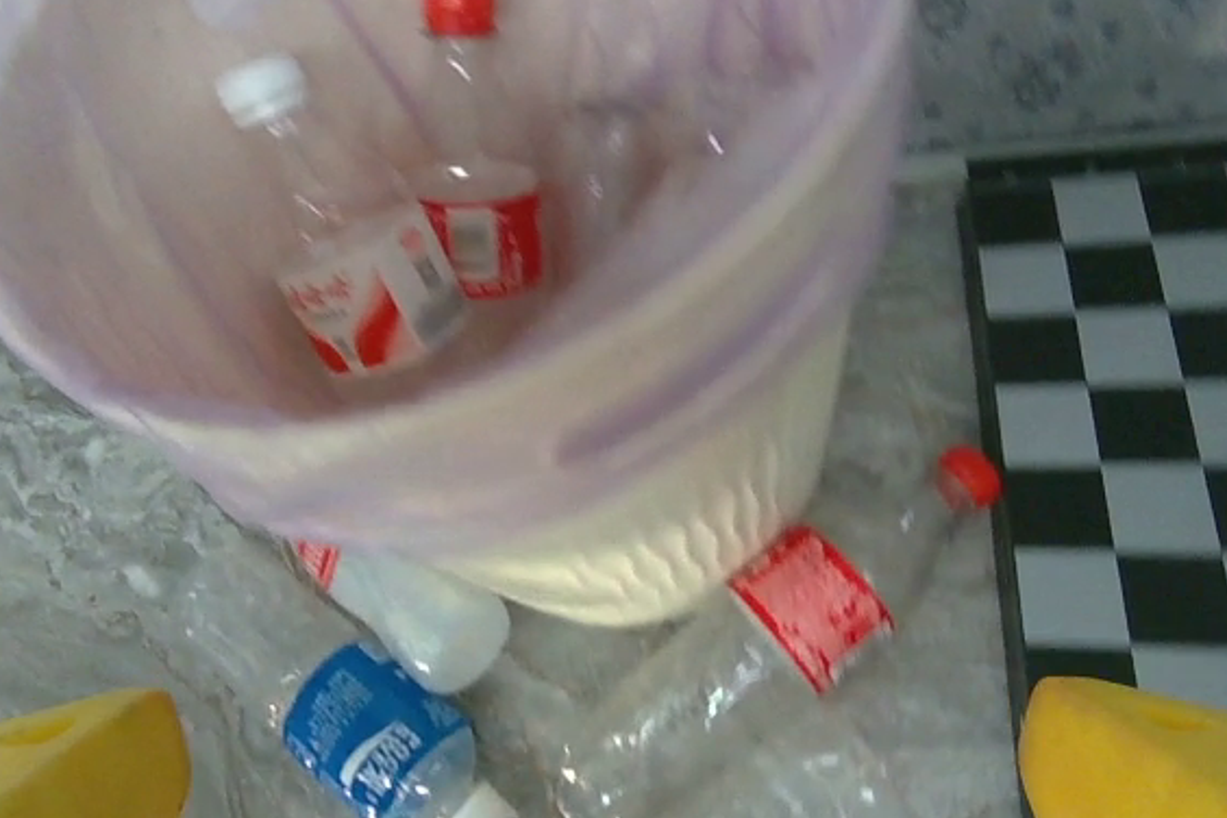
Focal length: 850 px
Operator: If a robot asked for the leftmost of the white cap near (268, 88) and the red cap near (460, 7) picked the white cap near (268, 88), did it make a mistake?
a: yes
b: no
Robot: b
Operator: For the white cap near (268, 88) to have a larger x coordinate than the red cap near (460, 7), which way must the x-axis increase across the image: right or left?
a: right
b: left
Robot: b
